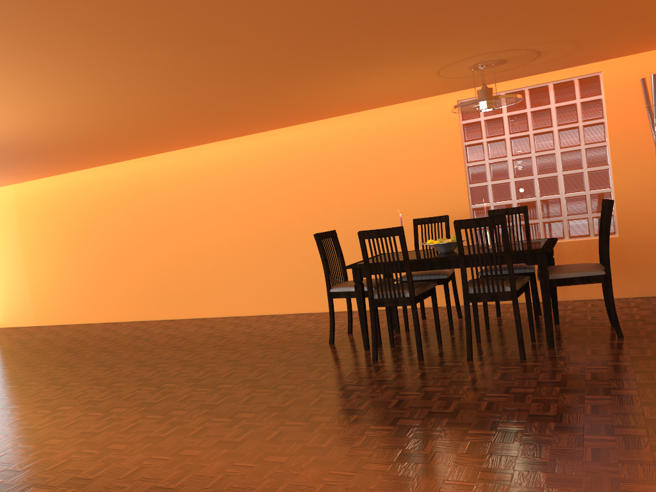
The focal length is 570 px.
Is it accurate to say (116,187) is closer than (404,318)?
No

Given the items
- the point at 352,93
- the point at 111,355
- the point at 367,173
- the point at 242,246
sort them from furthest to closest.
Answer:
the point at 242,246, the point at 367,173, the point at 111,355, the point at 352,93

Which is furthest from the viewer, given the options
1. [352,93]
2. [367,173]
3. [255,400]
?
[367,173]

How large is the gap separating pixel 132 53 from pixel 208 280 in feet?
12.3

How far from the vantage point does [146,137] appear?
451 centimetres

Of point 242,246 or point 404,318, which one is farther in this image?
point 242,246

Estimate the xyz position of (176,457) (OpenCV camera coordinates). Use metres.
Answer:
(-0.63, 0.88, 2.37)

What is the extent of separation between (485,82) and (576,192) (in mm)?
1141

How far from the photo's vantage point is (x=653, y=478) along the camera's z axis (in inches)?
68.2

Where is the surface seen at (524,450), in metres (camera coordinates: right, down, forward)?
(0.70, 0.73, 2.03)

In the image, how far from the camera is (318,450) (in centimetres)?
226

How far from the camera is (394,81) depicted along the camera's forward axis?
3.66 meters

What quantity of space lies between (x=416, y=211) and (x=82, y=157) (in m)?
3.04

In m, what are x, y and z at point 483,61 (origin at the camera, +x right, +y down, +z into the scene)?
(0.94, -1.11, 3.41)

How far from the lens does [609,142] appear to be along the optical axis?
168 inches

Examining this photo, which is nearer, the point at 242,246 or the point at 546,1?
the point at 546,1

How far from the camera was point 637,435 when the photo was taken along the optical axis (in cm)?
203

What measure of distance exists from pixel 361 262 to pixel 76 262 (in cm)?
434

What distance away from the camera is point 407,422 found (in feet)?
7.97

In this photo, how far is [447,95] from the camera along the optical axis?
15.5 ft

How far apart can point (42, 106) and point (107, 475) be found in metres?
2.00

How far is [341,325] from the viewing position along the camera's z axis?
15.3 ft

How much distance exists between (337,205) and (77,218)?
3.33 meters
